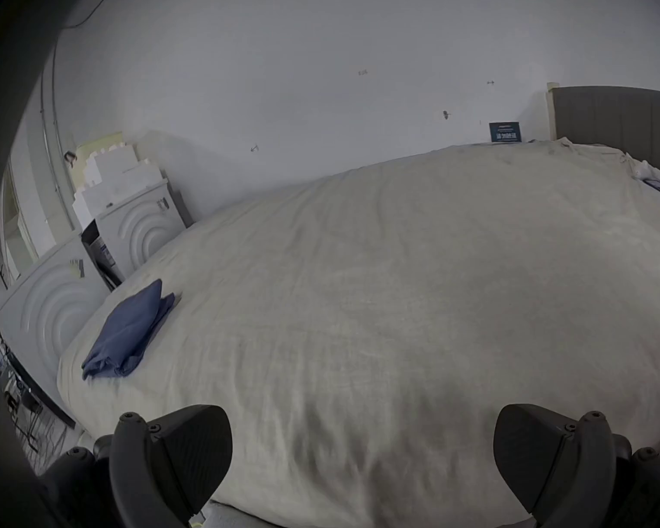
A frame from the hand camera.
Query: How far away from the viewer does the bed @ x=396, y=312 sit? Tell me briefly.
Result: Maybe 213 millimeters.
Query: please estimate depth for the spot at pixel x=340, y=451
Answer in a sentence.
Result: It's about 125 millimeters away.
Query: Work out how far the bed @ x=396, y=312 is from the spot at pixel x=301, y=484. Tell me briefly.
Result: Approximately 161 millimeters.
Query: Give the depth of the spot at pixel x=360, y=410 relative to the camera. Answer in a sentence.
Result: It's roughly 144 millimeters from the lens.
